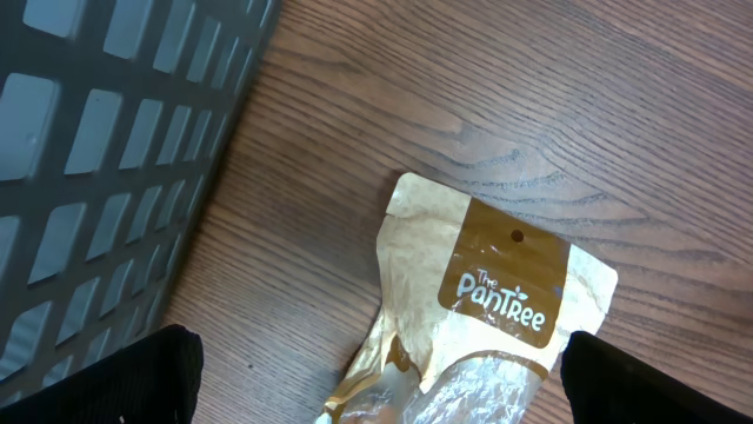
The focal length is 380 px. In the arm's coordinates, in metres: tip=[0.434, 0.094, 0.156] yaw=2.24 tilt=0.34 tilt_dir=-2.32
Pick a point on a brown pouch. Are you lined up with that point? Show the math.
Brown pouch: pixel (492, 287)
Where the gripper would land: (388, 246)
Offset right in the image ≈ 0.057 m
Offset up in the image ≈ -0.021 m
Image right, in the arm's axes = (cos(yaw), sin(yaw)) = (cos(2.24), sin(2.24)) = (-0.620, 0.784)
Image up, in the arm's axes = (-sin(yaw), cos(yaw)) = (-0.784, -0.620)
Move = offset right · image right + offset up · image up = 0.057 · (-0.620, 0.784) + (-0.021) · (-0.784, -0.620) = (-0.019, 0.058) m
Target = tip + move = (0.434, 0.094) + (-0.019, 0.058) = (0.415, 0.152) m
Distance to move = √((-0.019)² + 0.058²) = 0.061 m
Lined up (within 0.02 m)? 0.061 ≥ 0.02, so no
